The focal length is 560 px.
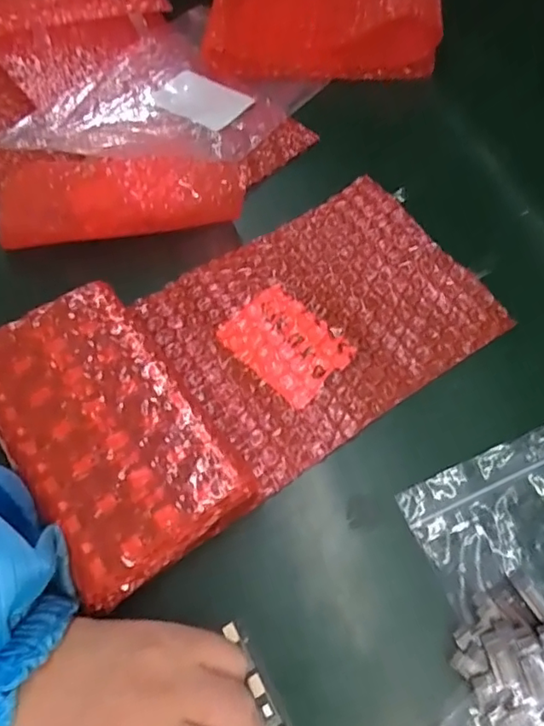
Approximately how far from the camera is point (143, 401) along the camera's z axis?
0.280 meters

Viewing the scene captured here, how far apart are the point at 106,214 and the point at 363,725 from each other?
0.972 feet

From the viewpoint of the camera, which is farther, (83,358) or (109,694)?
(83,358)

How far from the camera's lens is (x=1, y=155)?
408 mm

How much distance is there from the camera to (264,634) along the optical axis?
0.254 metres

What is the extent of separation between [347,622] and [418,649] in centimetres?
3.2

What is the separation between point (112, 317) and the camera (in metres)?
0.306

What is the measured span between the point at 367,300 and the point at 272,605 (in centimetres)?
17.4

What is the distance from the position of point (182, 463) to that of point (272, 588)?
2.73 inches

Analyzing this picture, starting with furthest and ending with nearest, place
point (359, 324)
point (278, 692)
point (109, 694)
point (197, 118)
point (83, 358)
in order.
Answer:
point (197, 118), point (359, 324), point (83, 358), point (278, 692), point (109, 694)

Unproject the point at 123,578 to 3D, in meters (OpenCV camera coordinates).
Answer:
(-0.062, 0.090, 0.247)

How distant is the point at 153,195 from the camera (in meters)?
0.334

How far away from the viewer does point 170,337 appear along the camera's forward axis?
1.077 ft

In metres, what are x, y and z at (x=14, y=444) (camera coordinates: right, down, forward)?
(-0.121, 0.038, 0.277)

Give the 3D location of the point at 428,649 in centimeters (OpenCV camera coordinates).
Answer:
(6.7, 12.2, 24.2)

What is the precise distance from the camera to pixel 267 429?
0.299m

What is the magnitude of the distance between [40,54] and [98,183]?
0.180 meters

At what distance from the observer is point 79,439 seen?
0.274m

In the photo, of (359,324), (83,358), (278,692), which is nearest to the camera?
(278,692)

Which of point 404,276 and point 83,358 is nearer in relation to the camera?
point 83,358

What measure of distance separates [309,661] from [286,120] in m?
0.350

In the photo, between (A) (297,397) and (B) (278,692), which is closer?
(B) (278,692)

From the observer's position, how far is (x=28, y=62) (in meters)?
0.435
